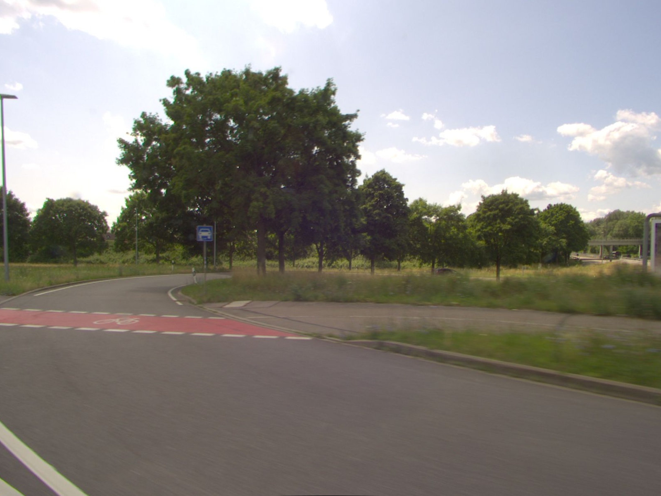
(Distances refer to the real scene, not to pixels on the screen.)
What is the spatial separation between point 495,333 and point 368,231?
43.7m

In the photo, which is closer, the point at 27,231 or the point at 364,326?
the point at 364,326

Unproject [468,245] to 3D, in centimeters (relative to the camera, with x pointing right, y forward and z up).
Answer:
(1857, 5488, 34)

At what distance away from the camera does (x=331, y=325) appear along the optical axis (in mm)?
9959

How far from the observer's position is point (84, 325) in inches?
379

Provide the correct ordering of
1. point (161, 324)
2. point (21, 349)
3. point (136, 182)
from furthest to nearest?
point (136, 182), point (161, 324), point (21, 349)

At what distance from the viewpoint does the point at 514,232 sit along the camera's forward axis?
59.2 metres

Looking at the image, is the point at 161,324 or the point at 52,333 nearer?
the point at 52,333

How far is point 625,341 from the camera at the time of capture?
507 centimetres

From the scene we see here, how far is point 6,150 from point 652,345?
24.4 m

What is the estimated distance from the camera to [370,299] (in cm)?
1363

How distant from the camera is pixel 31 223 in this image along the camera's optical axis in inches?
2360

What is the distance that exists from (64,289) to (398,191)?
40.4 meters

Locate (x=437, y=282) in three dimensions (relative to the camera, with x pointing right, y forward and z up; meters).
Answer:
(3.60, 13.67, -1.13)

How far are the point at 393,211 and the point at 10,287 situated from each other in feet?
135

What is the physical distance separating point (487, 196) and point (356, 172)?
140ft

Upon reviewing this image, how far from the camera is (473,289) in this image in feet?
41.4

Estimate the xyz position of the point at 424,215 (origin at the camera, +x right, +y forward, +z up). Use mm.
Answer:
(12908, 55639, 4319)

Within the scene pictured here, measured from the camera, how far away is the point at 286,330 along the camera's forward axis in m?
9.55

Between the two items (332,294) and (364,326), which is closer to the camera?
(364,326)

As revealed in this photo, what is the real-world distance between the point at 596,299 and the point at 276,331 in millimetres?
7669

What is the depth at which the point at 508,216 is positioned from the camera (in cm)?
5792

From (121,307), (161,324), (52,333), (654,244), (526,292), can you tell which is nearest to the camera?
(52,333)
